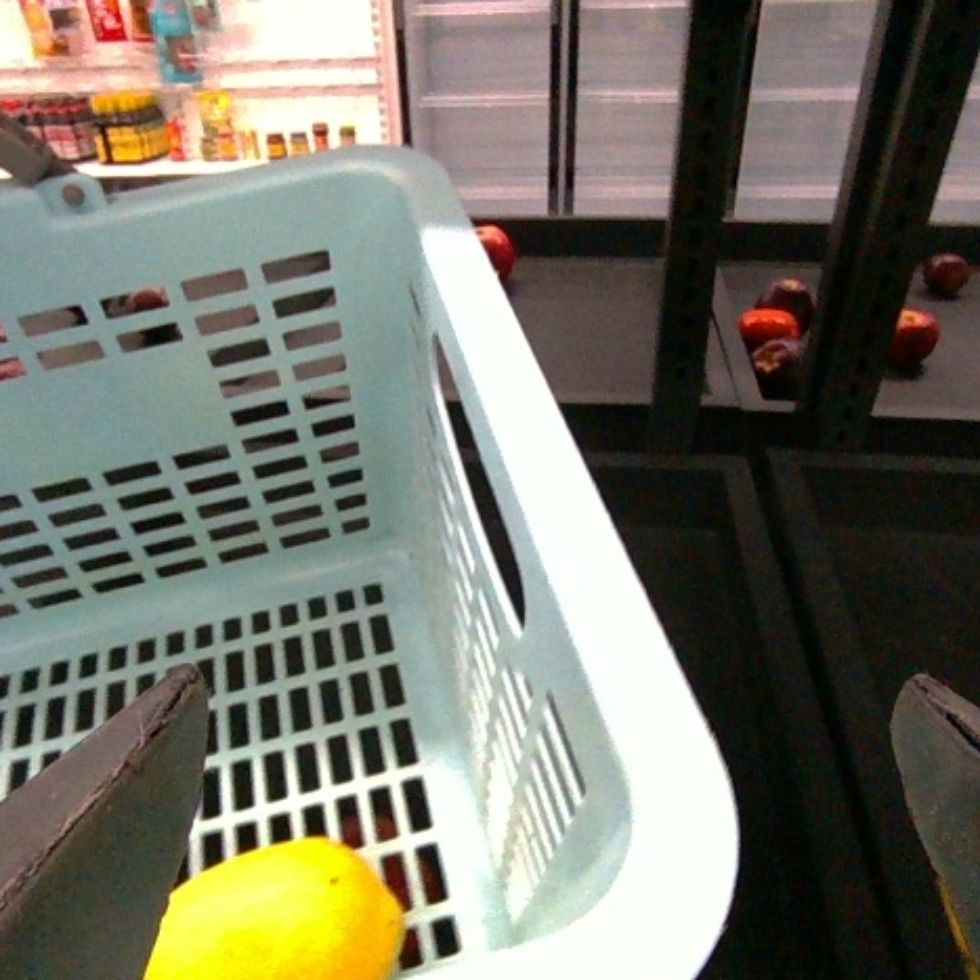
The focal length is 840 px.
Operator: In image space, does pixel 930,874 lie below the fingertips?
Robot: Yes.
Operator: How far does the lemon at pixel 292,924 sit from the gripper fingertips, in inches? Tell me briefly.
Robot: The straight-line distance between the gripper tips and the lemon at pixel 292,924 is 7 in.
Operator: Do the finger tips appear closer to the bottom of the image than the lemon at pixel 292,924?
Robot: No.
